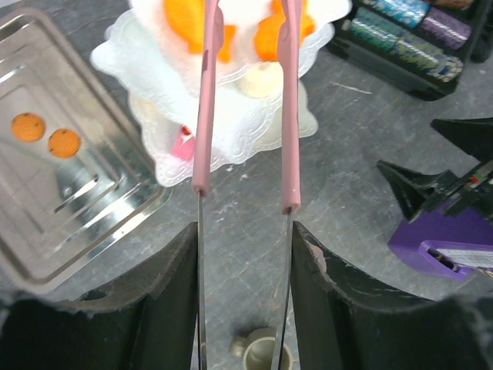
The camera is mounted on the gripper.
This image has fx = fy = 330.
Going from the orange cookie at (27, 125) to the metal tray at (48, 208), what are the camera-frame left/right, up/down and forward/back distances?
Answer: 28mm right, 118mm down, 4mm forward.
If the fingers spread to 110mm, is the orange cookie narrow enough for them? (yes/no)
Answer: Yes.
